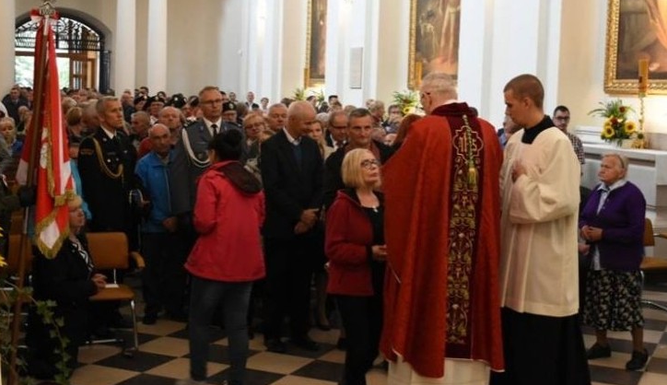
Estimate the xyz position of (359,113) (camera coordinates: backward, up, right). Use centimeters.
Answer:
(-696, 58, 19)

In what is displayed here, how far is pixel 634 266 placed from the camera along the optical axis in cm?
714

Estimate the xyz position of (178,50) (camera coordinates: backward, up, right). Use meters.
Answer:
(-31.93, 4.78, -5.21)

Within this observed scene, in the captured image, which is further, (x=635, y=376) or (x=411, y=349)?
(x=635, y=376)

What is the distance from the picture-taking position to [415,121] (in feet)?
16.7

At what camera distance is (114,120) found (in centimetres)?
794

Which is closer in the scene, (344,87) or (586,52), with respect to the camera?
(586,52)

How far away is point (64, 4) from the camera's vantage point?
30.4 metres

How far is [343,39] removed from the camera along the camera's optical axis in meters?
21.3

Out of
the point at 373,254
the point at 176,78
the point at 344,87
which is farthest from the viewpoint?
the point at 176,78

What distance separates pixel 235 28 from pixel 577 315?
27794 millimetres

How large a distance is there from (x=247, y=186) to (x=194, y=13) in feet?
88.6

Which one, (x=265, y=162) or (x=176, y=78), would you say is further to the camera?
(x=176, y=78)

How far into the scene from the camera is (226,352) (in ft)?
23.9

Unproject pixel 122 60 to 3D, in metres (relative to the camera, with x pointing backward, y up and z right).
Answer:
(-28.46, 3.95, -6.29)

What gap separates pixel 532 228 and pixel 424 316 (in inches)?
28.2

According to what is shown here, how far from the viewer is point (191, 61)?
3215 cm

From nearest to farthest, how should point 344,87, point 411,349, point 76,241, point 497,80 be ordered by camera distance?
1. point 411,349
2. point 76,241
3. point 497,80
4. point 344,87

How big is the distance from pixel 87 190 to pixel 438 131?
159 inches

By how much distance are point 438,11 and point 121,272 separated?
11092mm

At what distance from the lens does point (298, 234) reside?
739 centimetres

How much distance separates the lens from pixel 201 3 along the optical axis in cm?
3193

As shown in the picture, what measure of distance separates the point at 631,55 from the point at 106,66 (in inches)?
854
